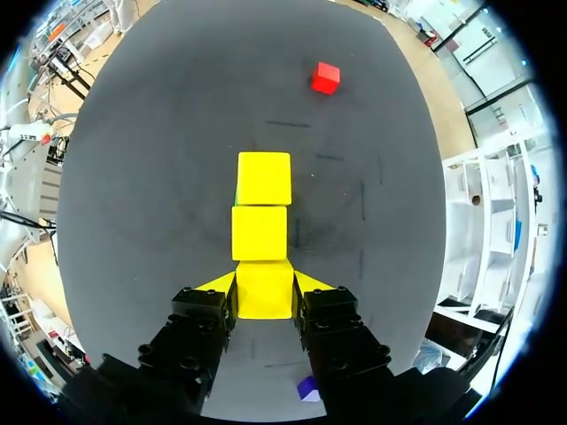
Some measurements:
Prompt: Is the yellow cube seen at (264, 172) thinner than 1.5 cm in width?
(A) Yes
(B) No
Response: B

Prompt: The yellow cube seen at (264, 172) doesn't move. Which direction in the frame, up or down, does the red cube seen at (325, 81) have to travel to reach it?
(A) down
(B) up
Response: A

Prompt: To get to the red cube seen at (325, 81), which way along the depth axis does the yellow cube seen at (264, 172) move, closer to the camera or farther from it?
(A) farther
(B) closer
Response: A

